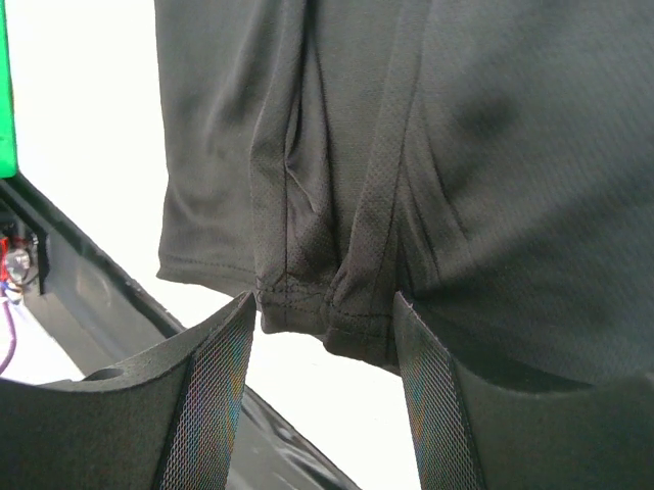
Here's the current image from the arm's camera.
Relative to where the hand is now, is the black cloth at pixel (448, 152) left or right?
right
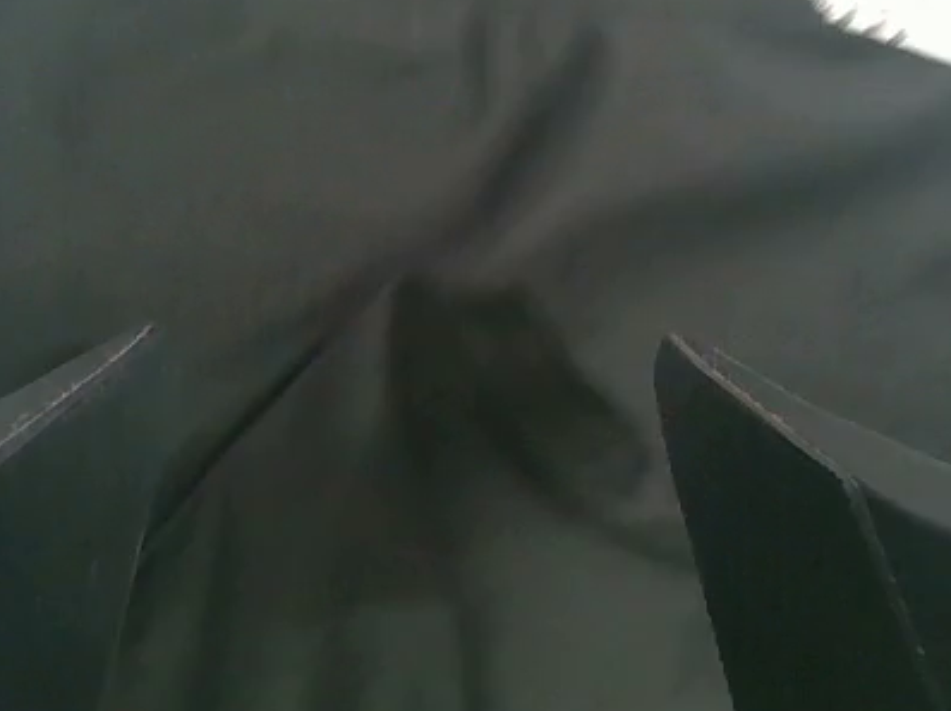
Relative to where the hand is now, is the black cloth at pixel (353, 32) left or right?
left
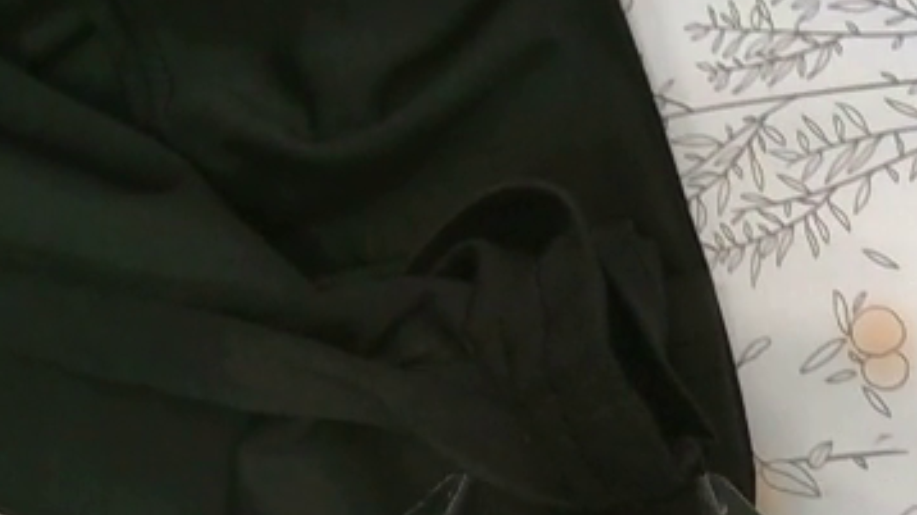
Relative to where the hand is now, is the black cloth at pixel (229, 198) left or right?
left
